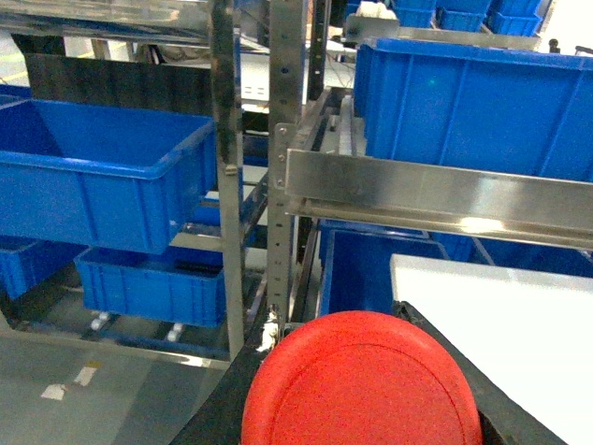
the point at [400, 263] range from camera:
0.61 m
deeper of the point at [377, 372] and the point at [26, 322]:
The point at [26, 322]
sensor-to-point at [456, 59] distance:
0.46 m
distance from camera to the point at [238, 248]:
0.74 m
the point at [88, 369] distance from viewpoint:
1.21 m
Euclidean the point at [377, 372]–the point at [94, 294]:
1.17 m
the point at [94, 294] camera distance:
1.06 m
